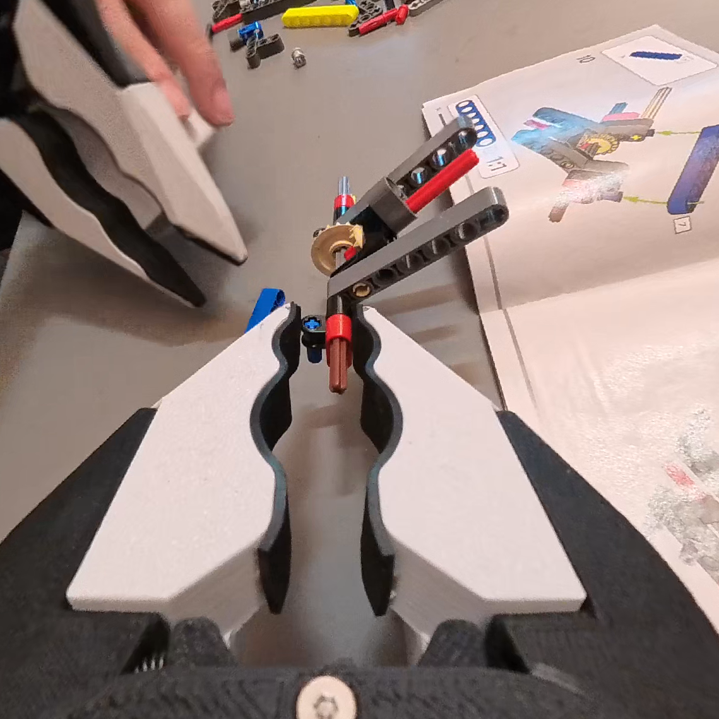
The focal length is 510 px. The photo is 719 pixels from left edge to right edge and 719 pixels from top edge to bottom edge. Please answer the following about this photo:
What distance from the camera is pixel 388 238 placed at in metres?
0.155

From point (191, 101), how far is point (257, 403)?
0.158 m

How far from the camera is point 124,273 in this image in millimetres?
257

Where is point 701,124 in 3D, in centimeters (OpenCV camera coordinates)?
(11.0, -7.6, 17.1)

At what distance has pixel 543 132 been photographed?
0.193m

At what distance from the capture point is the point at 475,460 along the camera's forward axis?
0.278 feet

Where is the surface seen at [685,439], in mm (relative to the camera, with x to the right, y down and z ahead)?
(89, 22, 147)

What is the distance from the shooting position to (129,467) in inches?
3.12

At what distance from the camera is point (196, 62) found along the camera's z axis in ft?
0.633

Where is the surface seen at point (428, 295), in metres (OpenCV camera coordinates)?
(0.026, -0.025, 0.197)

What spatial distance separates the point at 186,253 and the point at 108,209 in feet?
0.192

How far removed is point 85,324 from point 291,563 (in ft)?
0.542

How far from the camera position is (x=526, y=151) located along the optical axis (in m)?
0.188

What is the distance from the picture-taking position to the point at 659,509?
141 millimetres

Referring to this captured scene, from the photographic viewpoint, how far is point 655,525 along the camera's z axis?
0.458 feet

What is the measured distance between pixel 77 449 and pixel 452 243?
0.175 m
